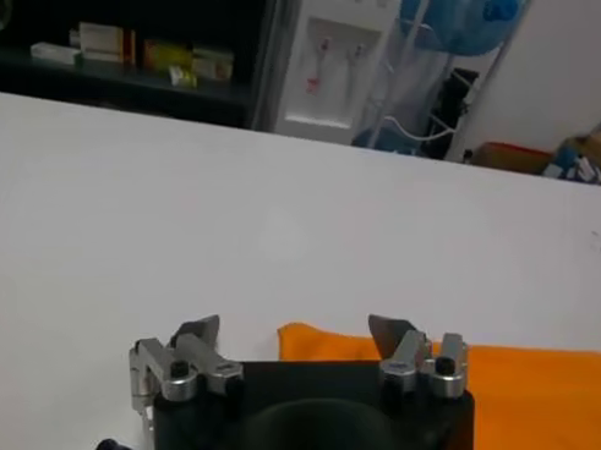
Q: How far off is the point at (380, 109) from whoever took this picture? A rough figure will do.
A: about 70 in
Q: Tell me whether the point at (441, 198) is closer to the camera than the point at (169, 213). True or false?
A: false
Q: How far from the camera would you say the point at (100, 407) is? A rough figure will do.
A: about 8 in
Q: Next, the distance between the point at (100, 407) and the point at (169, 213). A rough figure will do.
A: about 6 in
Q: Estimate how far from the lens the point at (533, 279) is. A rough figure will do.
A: about 15 in
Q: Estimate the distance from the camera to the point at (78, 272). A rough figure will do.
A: about 10 in
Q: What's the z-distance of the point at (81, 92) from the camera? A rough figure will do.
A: about 55 in
